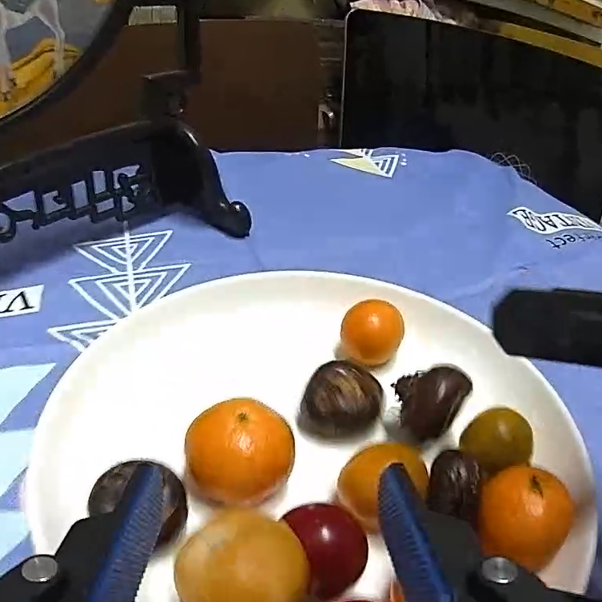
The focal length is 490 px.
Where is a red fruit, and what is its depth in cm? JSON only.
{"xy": [336, 544], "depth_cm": 16.3}
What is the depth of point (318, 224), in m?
0.43
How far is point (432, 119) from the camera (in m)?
1.06
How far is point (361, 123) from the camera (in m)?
1.05
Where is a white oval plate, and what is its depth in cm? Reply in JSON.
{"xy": [246, 334], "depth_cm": 28.6}
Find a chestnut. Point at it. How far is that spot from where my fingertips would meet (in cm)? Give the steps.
Where the fingertips would meet: pixel (268, 482), depth ≈ 13.1 cm
Chestnut: pixel (344, 395), depth ≈ 23.1 cm
Ahead = object depth - fingertip depth = 23.1 - 13.1 = 10.0 cm
Right of the fingertips ≈ 3.6 cm
Down from the fingertips ≈ -1.5 cm
Distance = sqrt(ahead^2 + right^2 + down^2) = sqrt(10.0^2 + 3.6^2 + (-1.5)^2) = 10.7 cm
